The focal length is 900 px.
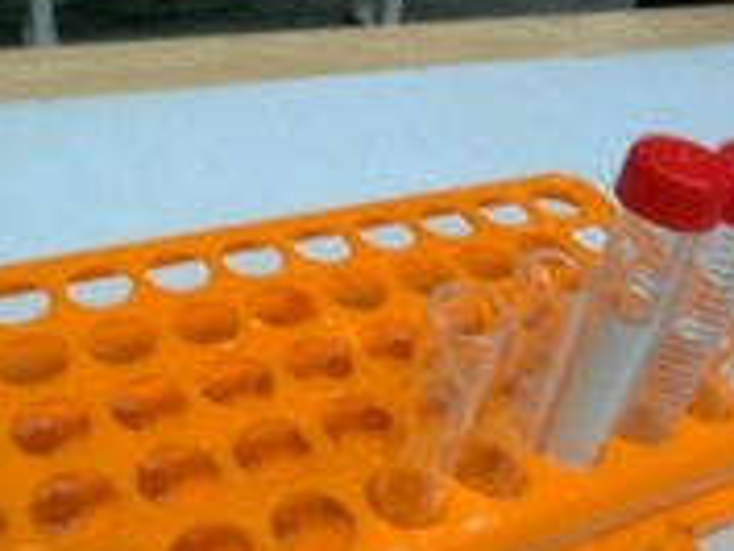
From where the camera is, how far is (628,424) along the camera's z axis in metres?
0.226

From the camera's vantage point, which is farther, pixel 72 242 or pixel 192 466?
pixel 72 242

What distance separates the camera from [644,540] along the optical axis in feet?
0.798

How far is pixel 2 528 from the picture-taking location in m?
0.185

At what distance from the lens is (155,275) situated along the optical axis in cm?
26.7

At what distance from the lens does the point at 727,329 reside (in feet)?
0.683

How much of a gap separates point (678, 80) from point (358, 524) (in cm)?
41.6

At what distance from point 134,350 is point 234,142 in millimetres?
186

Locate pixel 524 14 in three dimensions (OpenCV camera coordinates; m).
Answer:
(0.395, -0.662, 2.261)

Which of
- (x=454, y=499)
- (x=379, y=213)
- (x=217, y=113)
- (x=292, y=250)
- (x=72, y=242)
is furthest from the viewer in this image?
(x=217, y=113)

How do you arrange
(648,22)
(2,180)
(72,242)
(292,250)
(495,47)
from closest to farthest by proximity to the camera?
(292,250) < (72,242) < (2,180) < (495,47) < (648,22)

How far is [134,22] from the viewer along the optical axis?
1905mm

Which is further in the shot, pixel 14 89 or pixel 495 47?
pixel 495 47

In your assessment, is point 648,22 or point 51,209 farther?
point 648,22

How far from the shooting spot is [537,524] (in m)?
0.208

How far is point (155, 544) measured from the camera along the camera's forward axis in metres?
0.185

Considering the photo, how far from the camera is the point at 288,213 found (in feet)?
1.202

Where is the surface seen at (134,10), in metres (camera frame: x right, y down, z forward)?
(-0.522, -0.596, 1.954)

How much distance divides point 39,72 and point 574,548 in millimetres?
367

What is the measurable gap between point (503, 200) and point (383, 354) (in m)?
0.089

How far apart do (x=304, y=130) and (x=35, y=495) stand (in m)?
0.260

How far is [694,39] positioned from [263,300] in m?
0.502

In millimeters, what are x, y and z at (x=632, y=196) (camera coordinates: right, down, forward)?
(48, -15, 168)
